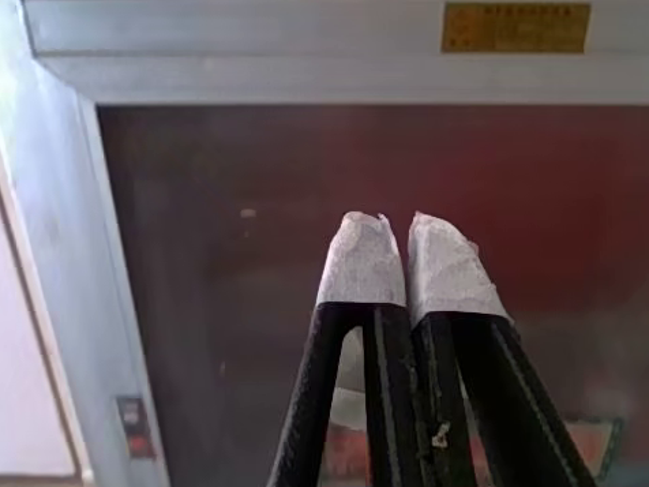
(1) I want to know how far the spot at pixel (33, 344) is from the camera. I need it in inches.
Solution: 44.3
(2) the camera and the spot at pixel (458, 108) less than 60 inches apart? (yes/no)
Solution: Yes.
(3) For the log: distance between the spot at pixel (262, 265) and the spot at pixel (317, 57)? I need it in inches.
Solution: 7.9
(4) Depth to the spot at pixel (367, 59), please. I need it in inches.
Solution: 24.7
